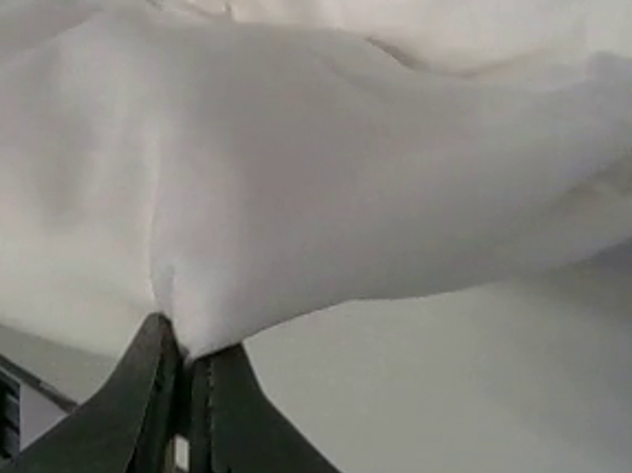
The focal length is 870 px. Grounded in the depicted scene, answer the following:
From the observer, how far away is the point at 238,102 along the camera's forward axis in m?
0.194

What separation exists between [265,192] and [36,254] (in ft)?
0.166

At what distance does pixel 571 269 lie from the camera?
347 millimetres

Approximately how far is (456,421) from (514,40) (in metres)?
0.171

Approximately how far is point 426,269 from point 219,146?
0.167 ft

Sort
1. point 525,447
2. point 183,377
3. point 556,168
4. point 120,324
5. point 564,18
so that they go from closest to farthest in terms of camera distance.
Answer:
point 183,377
point 120,324
point 556,168
point 564,18
point 525,447

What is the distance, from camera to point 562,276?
0.350 m

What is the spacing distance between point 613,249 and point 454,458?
0.127 m

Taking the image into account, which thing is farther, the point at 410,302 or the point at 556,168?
the point at 410,302

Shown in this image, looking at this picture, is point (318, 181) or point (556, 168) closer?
point (318, 181)

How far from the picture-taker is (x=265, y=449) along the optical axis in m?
0.086

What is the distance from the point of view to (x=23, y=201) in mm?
180

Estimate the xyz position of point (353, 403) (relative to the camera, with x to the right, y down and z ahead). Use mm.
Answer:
(18, 82, 426)

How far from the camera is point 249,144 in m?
0.178

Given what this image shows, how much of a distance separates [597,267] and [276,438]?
0.275 metres

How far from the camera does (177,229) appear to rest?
0.156 meters

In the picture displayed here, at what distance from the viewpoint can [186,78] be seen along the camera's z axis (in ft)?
0.662

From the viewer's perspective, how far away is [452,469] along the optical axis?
15.94 inches

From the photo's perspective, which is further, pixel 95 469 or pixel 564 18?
pixel 564 18

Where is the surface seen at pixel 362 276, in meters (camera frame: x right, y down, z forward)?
(0.009, 0.008, 0.169)

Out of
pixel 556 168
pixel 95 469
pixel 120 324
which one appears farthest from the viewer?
pixel 556 168

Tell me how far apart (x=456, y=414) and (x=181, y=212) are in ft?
0.868

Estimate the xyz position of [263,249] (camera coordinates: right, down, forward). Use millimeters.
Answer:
(-10, 2, 153)
